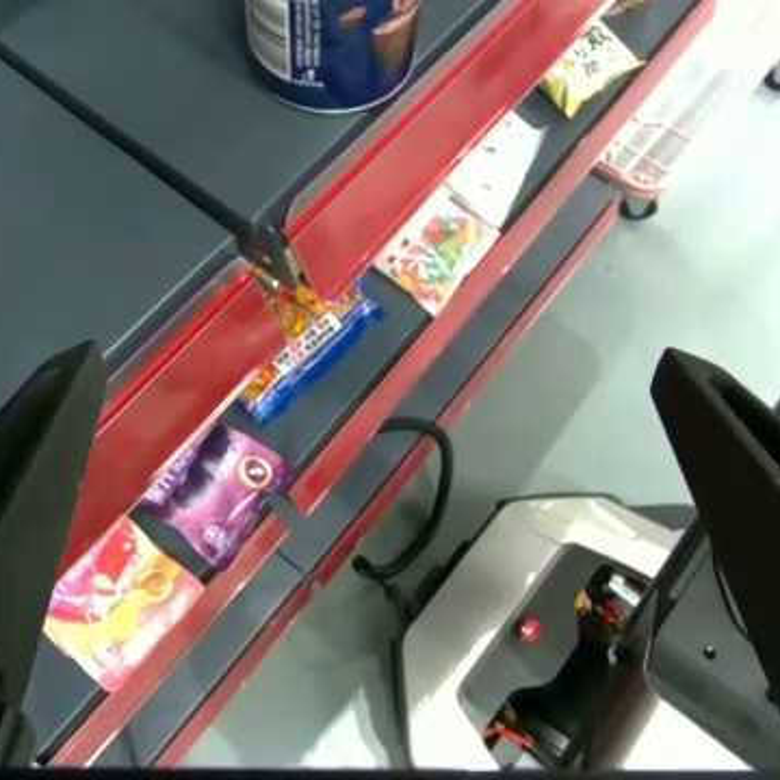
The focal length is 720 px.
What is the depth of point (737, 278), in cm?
133.2
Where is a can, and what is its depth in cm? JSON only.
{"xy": [328, 44], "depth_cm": 24.6}
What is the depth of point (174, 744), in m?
0.93
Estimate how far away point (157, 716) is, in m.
0.92
